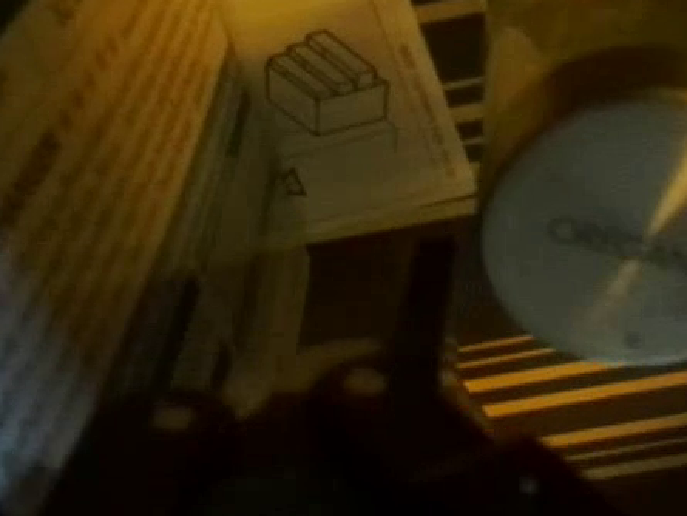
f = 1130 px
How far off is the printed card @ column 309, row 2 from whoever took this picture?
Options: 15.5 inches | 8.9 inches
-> 8.9 inches
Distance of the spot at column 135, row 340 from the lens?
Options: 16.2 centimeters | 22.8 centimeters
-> 16.2 centimeters
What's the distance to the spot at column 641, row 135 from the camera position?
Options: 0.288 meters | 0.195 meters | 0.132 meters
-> 0.132 meters
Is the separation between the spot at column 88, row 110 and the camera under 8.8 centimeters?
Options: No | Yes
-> No
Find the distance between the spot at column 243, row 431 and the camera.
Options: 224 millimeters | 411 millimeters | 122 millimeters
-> 122 millimeters
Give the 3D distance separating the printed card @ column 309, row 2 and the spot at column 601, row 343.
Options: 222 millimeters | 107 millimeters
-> 107 millimeters
